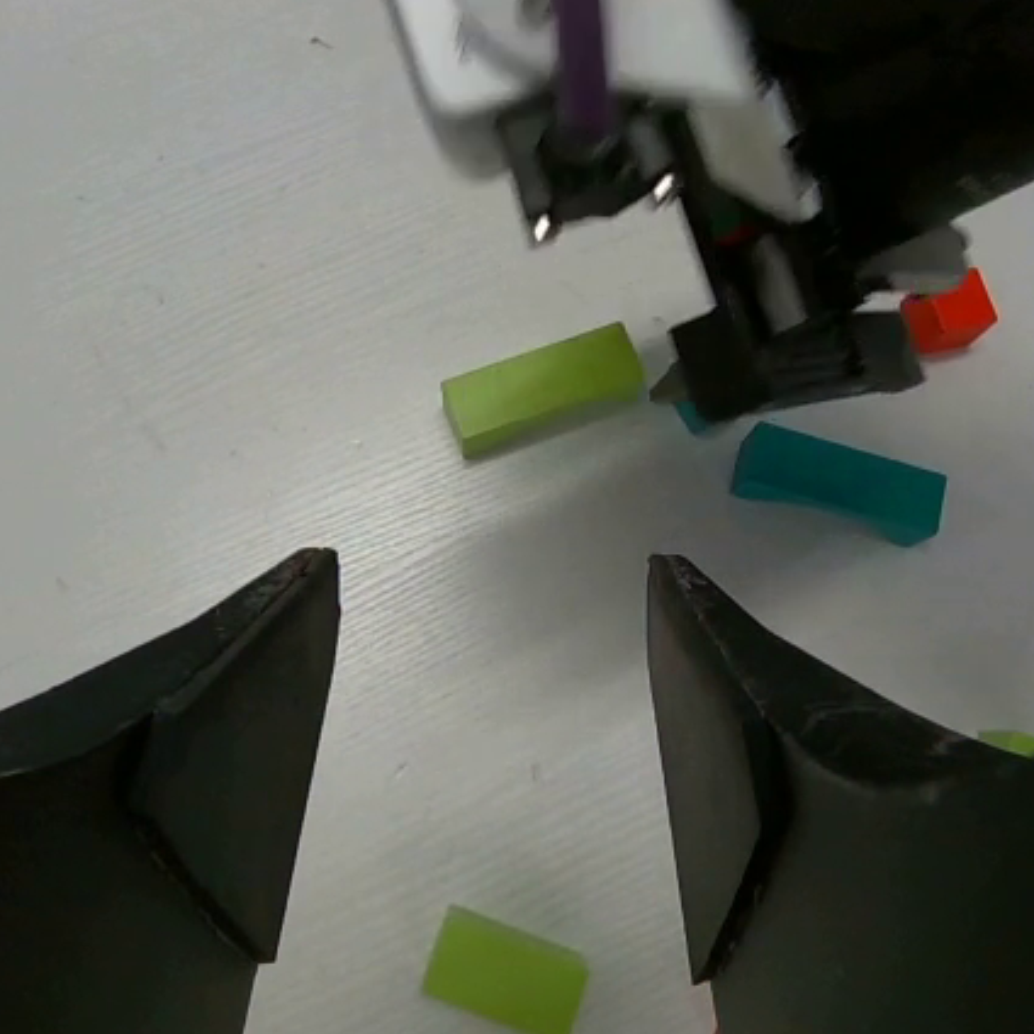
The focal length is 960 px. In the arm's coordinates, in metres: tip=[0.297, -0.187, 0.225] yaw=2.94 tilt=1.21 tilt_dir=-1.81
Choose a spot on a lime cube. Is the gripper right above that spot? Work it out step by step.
Lime cube: pixel (507, 971)
Spot straight below the gripper: (461, 696)
Gap right in the picture ~ 0.016 m
Gap up in the picture ~ -0.090 m
Picture right, in the arm's axes = (cos(yaw), sin(yaw)) = (cos(2.94), sin(2.94)) = (-0.980, 0.200)
Picture up, in the arm's axes = (-sin(yaw), cos(yaw)) = (-0.200, -0.980)
Move = gap right * picture right + gap up * picture up = 0.016 * (-0.980, 0.200) + (-0.090) * (-0.200, -0.980) = (0.002, 0.091) m
New position = tip + move = (0.297, -0.187) + (0.002, 0.091) = (0.299, -0.096) m
Length of the move = sqrt(0.002**2 + 0.091**2) = 0.091 m
Lined up (within 0.02 m)? 0.091 >= 0.02, so no
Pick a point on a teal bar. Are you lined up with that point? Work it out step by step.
Teal bar: pixel (840, 482)
Spot straight below the gripper: (461, 696)
Gap right in the picture ~ 0.140 m
Gap up in the picture ~ 0.077 m
Picture right, in the arm's axes = (cos(yaw), sin(yaw)) = (cos(2.94), sin(2.94)) = (-0.980, 0.200)
Picture up, in the arm's axes = (-sin(yaw), cos(yaw)) = (-0.200, -0.980)
Move = gap right * picture right + gap up * picture up = 0.140 * (-0.980, 0.200) + 0.077 * (-0.200, -0.980) = (-0.153, -0.047) m
New position = tip + move = (0.297, -0.187) + (-0.153, -0.047) = (0.144, -0.234) m
Length of the move = sqrt((-0.153)**2 + (-0.047)**2) = 0.160 m
Lined up (within 0.02 m)? 0.160 >= 0.02, so no
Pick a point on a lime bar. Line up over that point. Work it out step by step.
Lime bar: pixel (543, 388)
Spot straight below the gripper: (461, 696)
Gap right in the picture ~ 0.028 m
Gap up in the picture ~ 0.112 m
Picture right, in the arm's axes = (cos(yaw), sin(yaw)) = (cos(2.94), sin(2.94)) = (-0.980, 0.200)
Picture up, in the arm's axes = (-sin(yaw), cos(yaw)) = (-0.200, -0.980)
Move = gap right * picture right + gap up * picture up = 0.028 * (-0.980, 0.200) + 0.112 * (-0.200, -0.980) = (-0.050, -0.104) m
New position = tip + move = (0.297, -0.187) + (-0.050, -0.104) = (0.247, -0.291) m
Length of the move = sqrt((-0.050)**2 + (-0.104)**2) = 0.115 m
Lined up to begin with (within 0.02 m)? 0.115 >= 0.02, so no
